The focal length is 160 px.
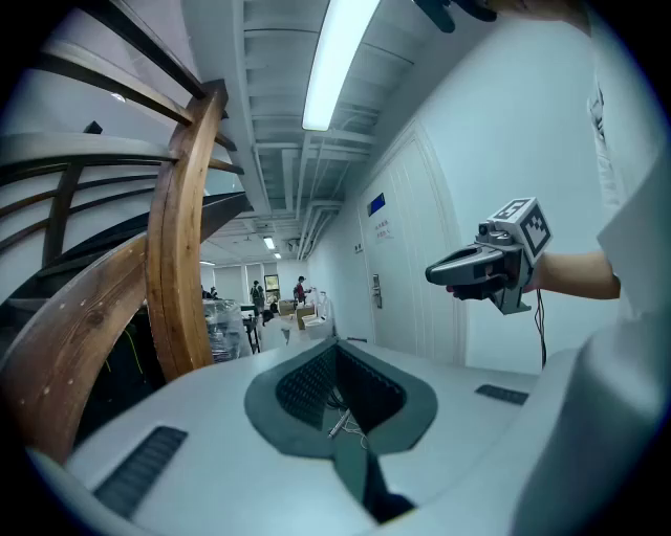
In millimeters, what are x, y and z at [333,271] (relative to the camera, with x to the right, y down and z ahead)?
(-14, 158, 3127)

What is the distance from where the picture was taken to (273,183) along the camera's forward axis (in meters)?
2.065

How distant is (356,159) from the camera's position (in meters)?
1.430

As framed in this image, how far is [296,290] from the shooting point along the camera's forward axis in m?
4.700

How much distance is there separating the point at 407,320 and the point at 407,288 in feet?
0.887

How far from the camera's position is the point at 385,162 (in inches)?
45.72

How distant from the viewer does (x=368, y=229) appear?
160.5 cm

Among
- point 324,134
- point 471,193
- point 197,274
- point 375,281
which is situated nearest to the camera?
point 197,274

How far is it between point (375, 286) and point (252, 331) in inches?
95.79

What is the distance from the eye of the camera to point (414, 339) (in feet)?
3.537

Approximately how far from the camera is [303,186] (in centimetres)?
215.4

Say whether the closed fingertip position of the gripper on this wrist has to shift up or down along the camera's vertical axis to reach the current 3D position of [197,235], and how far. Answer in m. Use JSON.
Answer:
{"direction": "up", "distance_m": 0.169}

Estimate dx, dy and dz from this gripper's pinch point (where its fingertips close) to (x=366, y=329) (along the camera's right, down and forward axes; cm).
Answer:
(39.6, 78.4, 179.6)

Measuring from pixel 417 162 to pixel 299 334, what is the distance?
4.131 m

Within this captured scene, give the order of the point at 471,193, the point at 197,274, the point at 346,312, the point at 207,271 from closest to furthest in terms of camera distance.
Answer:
the point at 197,274, the point at 471,193, the point at 346,312, the point at 207,271

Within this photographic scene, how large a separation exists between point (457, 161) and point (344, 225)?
1.760 m

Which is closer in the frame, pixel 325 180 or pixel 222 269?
pixel 325 180

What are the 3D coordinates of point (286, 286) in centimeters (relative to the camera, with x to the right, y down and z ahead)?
(-146.0, 69.1, 468.1)

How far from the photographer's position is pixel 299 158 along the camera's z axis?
1.342m

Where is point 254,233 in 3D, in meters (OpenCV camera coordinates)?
(-1.931, -0.718, 3.531)

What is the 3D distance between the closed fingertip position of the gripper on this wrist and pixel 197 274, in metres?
0.663

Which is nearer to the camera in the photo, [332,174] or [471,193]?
[471,193]

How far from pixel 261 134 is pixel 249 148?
258mm

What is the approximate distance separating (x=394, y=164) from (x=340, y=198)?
1.288m

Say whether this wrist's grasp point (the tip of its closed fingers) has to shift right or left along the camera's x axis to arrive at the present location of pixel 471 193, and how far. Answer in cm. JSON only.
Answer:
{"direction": "right", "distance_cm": 65.0}

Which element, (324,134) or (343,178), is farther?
(343,178)

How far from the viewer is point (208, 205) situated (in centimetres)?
84.3
